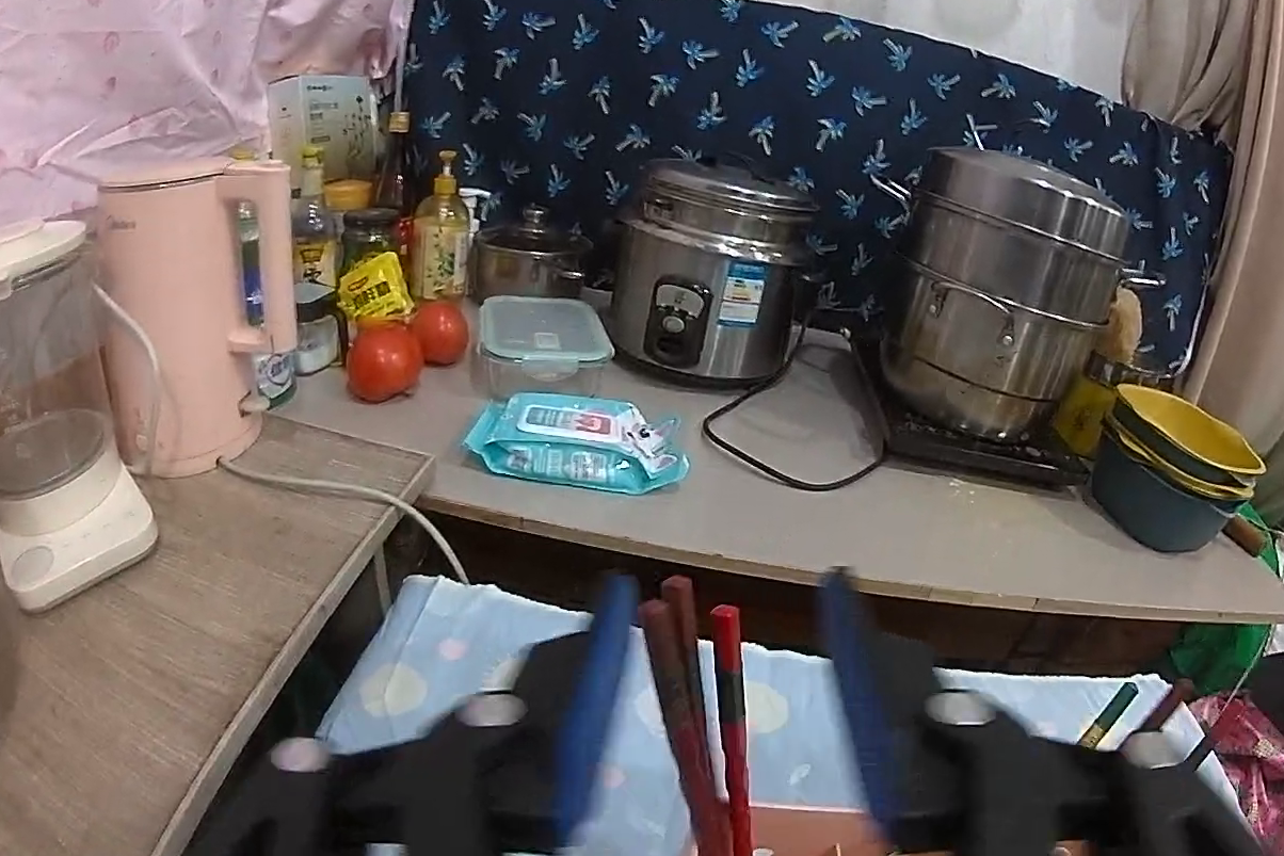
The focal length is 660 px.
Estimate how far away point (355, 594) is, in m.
0.449
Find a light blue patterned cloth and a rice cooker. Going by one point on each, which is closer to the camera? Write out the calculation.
Light blue patterned cloth: at (447, 638), depth ~ 40.2 cm
Rice cooker: at (713, 258), depth ~ 73.7 cm
Comparison: 40.2 < 73.7
Closer to the camera: light blue patterned cloth
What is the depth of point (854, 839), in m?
0.211
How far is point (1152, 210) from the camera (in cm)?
89.8
